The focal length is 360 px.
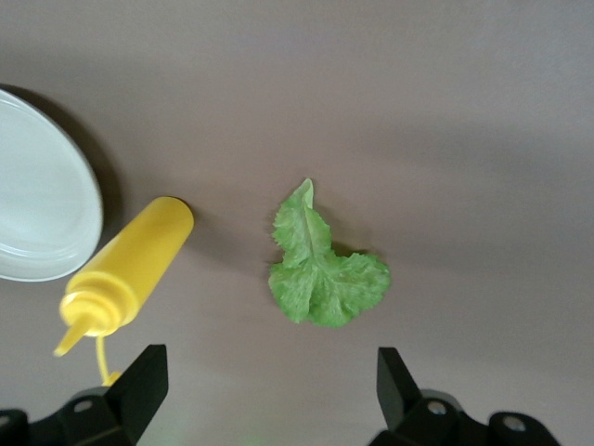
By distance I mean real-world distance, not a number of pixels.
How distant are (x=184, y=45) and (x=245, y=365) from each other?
0.363 metres

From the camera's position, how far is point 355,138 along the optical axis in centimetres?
31.8

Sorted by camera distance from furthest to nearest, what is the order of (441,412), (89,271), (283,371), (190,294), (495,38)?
(283,371) → (190,294) → (495,38) → (89,271) → (441,412)

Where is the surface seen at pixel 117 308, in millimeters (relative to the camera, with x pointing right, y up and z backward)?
(-116, -54, -227)

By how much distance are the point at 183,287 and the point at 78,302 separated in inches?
7.10

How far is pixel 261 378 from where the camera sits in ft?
1.513

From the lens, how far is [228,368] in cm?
45.5

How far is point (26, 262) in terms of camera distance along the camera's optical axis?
1.242ft

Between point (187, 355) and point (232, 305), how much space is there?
105 millimetres

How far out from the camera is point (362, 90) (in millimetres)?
300

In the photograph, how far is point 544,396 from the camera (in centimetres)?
45.1

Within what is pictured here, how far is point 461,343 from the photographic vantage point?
1.373ft

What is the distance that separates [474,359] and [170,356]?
37.5cm

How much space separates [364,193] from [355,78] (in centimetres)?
10.3

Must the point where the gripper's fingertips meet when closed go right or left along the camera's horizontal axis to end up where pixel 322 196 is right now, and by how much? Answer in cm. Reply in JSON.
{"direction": "right", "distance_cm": 3.3}

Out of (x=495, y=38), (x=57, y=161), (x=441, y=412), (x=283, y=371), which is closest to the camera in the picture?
(x=441, y=412)

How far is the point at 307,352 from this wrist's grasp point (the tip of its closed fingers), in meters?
0.290

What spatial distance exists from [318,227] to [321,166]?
0.185ft

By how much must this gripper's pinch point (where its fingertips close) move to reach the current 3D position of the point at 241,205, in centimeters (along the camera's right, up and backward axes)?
(-4.6, 7.8, -18.9)

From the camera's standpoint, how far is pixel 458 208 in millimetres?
343

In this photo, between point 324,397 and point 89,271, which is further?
point 324,397

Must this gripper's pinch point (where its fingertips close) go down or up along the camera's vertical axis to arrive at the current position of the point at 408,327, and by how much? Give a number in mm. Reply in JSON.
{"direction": "down", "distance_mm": 59}

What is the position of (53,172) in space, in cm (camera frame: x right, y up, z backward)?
(-23.5, 5.0, -34.0)

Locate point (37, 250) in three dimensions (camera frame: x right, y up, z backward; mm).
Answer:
(-278, -27, -378)

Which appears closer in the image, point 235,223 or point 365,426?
point 235,223

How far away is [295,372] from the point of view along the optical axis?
0.453 meters

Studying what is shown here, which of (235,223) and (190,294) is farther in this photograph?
(190,294)
